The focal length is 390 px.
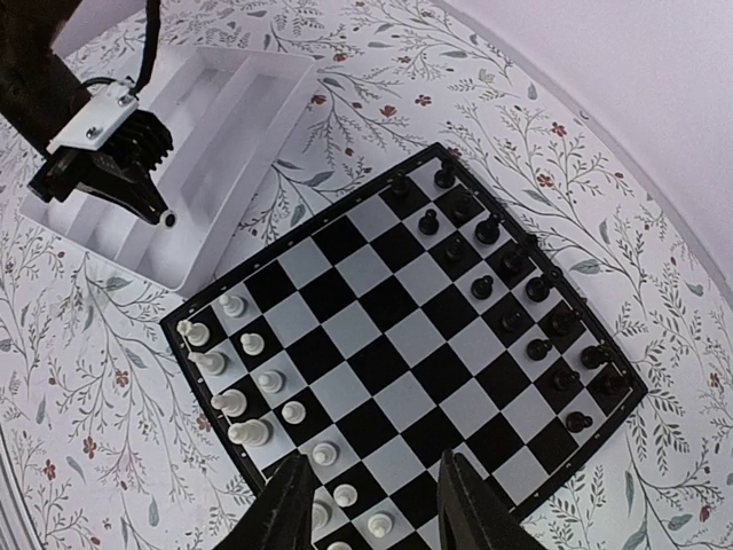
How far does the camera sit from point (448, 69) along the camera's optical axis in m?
0.39

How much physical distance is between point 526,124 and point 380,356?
10.87 inches

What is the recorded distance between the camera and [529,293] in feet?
0.90

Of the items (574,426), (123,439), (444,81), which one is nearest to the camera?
(574,426)

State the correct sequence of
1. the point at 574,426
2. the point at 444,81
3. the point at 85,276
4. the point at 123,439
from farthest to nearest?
the point at 444,81, the point at 85,276, the point at 123,439, the point at 574,426

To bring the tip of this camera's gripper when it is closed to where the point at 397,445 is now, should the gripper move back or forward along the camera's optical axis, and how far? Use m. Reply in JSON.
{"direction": "forward", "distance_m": 0.150}

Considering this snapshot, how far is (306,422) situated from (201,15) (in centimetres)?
56.8

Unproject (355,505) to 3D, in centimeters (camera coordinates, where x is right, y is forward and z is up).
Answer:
(-0.8, 23.0, -15.6)

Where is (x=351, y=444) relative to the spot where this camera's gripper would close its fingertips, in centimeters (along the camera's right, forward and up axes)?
(-1.3, 15.1, -6.3)

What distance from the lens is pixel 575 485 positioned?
0.24 metres

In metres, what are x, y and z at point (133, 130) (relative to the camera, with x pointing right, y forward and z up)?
(-0.118, 0.164, 0.072)

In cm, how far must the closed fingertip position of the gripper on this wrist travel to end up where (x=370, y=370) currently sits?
17.0

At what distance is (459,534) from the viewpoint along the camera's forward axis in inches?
2.91

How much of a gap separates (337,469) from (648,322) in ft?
0.94

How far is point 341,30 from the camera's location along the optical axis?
16.62 inches

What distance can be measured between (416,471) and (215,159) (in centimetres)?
32.3

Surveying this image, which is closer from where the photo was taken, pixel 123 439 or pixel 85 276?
pixel 123 439

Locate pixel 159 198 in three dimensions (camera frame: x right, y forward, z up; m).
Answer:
(-0.161, 0.270, 0.057)

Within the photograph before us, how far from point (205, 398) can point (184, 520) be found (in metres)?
0.10

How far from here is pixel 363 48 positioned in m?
0.41

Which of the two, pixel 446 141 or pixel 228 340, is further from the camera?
pixel 446 141

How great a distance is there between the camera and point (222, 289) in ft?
0.94

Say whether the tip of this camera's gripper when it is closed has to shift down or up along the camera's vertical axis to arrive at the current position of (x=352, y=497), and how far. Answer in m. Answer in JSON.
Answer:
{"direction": "down", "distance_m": 0.096}

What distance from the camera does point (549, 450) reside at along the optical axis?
0.24m

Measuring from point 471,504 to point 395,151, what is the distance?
321 mm

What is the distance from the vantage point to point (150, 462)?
25.4 centimetres
